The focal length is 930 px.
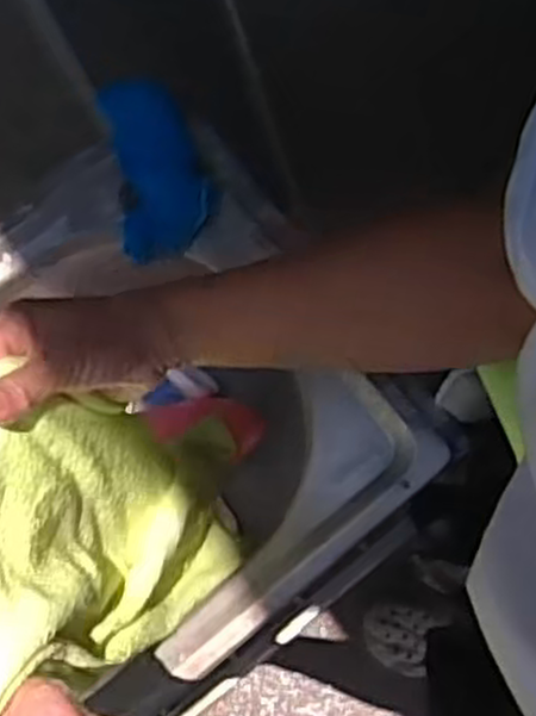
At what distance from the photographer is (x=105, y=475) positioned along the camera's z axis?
0.55m

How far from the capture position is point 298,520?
624 millimetres

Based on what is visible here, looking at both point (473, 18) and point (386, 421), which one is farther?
point (473, 18)

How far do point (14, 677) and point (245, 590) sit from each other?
200mm

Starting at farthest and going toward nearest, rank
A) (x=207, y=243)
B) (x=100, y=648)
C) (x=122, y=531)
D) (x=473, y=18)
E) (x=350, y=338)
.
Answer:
(x=473, y=18) → (x=207, y=243) → (x=122, y=531) → (x=100, y=648) → (x=350, y=338)

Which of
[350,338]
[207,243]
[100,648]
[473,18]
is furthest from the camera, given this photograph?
[473,18]

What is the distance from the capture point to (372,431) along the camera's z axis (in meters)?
0.64

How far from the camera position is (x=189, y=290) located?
478mm

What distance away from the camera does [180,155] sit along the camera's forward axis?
666mm

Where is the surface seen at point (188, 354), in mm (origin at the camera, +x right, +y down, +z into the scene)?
(-41, -2, 494)

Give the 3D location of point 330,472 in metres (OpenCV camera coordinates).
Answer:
(0.043, 0.077, 0.634)

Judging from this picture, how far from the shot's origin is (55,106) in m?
1.02

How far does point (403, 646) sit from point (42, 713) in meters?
0.90

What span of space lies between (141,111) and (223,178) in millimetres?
75

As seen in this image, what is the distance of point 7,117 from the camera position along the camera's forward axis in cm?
100.5

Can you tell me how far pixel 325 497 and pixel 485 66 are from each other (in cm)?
55.4

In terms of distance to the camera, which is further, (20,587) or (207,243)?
(207,243)

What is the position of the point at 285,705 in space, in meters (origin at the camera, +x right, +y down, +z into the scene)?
(0.025, 0.466, 1.280)

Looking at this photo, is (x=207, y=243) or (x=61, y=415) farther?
(x=207, y=243)

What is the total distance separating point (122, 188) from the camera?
2.317ft

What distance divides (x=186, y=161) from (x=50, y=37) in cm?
35.0

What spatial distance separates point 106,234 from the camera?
708 millimetres

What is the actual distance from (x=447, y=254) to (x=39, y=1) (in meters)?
0.60
